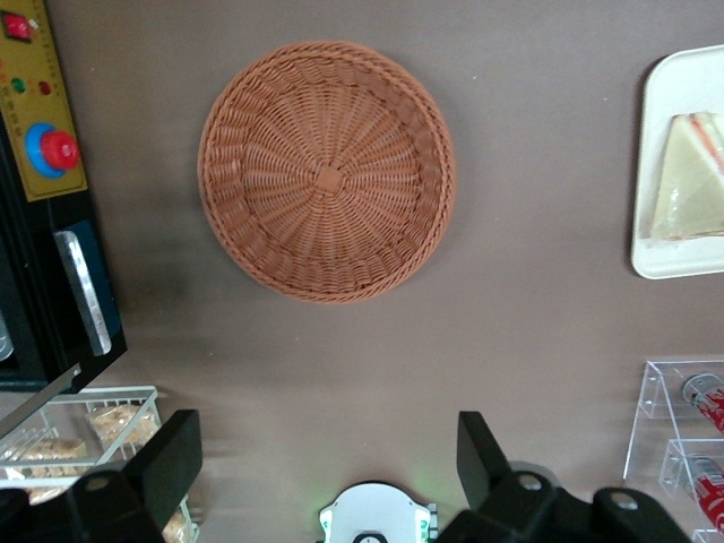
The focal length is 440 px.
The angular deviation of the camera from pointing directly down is 21°.
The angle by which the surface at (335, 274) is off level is 52°.
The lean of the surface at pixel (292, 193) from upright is 87°.
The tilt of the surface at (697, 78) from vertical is 89°.
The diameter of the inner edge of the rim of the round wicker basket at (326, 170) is 274mm.
